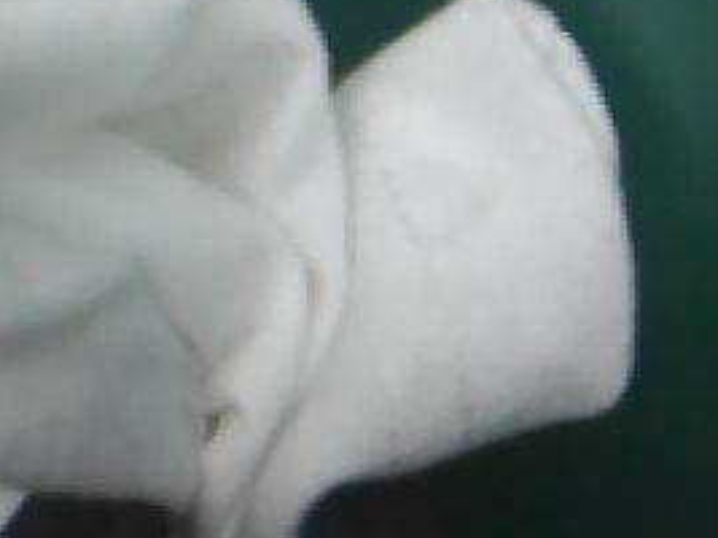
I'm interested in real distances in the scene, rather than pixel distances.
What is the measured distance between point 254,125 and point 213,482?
2.6cm

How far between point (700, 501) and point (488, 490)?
1.7cm

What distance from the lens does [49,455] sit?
9.2 cm

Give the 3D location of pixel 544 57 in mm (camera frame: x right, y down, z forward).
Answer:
(15, -17, 105)

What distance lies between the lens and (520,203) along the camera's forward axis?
0.10m

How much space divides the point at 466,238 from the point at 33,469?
3.6 cm

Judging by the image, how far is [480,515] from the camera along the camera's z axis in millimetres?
122

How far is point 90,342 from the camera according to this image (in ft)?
0.30

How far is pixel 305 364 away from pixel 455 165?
19mm

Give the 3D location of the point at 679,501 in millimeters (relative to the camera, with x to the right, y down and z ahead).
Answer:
(26, 19, 115)

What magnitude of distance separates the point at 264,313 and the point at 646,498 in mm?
38

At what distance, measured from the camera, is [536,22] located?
0.347 ft

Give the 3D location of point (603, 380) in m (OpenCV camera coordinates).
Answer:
(0.018, 0.008, 0.106)

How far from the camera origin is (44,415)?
0.09 meters

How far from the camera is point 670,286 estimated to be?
0.362ft

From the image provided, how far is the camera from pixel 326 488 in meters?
0.10

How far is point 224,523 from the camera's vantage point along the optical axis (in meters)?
0.10
